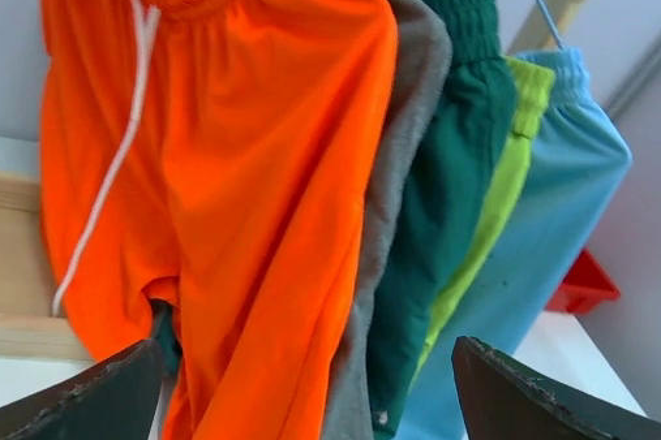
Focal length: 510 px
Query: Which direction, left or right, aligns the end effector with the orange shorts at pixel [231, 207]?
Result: Left.
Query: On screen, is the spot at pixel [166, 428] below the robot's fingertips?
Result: Yes.
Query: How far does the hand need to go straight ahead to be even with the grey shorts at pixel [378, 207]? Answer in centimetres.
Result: Approx. 16.1 cm.
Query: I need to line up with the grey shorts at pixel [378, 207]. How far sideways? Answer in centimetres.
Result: 4.5 cm to the right.
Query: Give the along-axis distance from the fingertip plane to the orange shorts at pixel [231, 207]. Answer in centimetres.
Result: Approx. 18.3 cm.
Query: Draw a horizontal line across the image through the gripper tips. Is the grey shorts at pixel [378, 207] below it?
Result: No.
